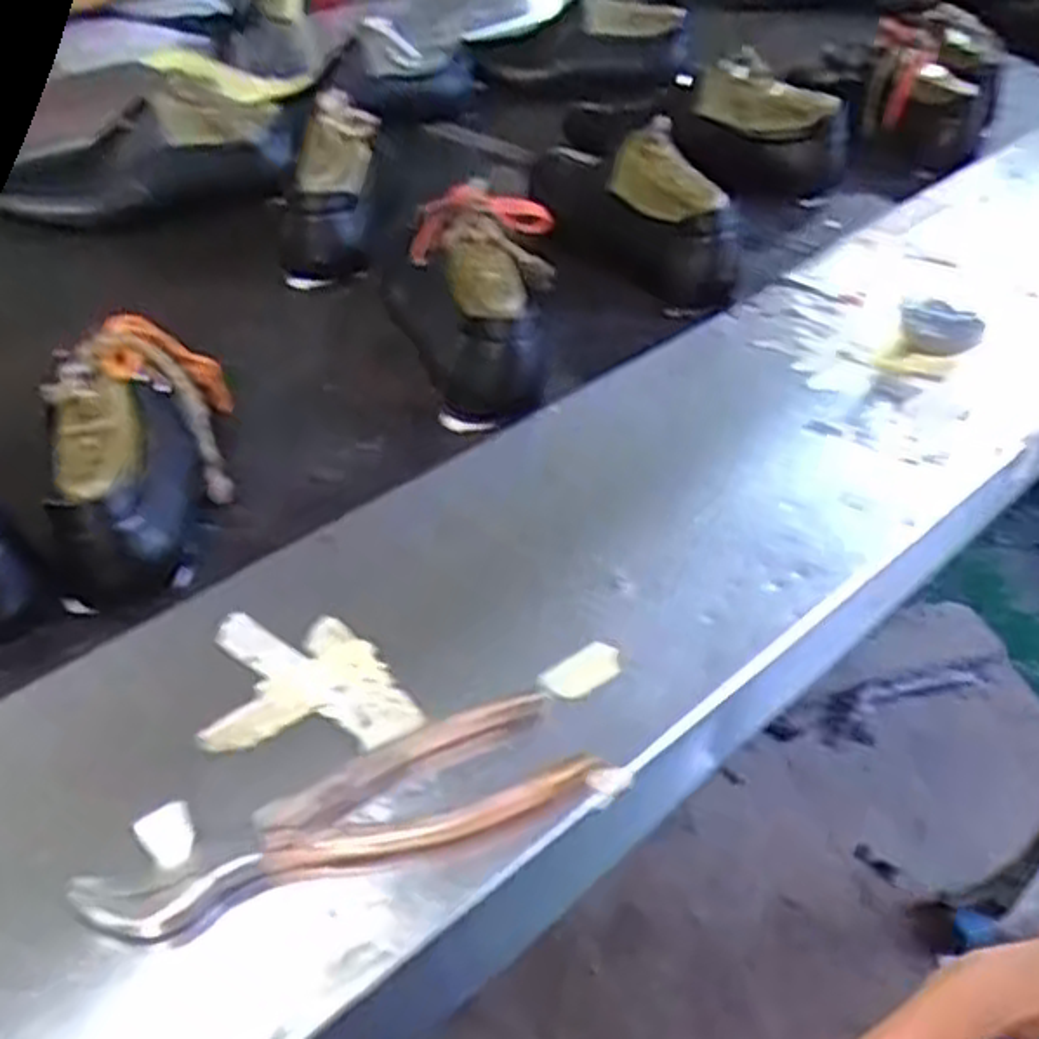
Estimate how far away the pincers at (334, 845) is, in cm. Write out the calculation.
Edge pixels: (77, 912), (545, 705)
Actual size ≈ 19.9 cm
Size in the image = sqrt((545 - 77)^2 + (912 - 705)^2) = 512 px
Focal length ≈ 1090 px
Depth = focal length * actual size / size in the image = 1090 * 19.9 / 512 = 42.4 cm
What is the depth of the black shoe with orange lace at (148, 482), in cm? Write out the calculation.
Edge pixels: (131, 312), (144, 600)
Actual size ≈ 16.1 cm
Size in the image = sqrt((144 - 131)^2 + (600 - 312)^2) = 288 px
Depth = focal length * actual size / size in the image = 1090 * 16.1 / 288 = 60.9 cm
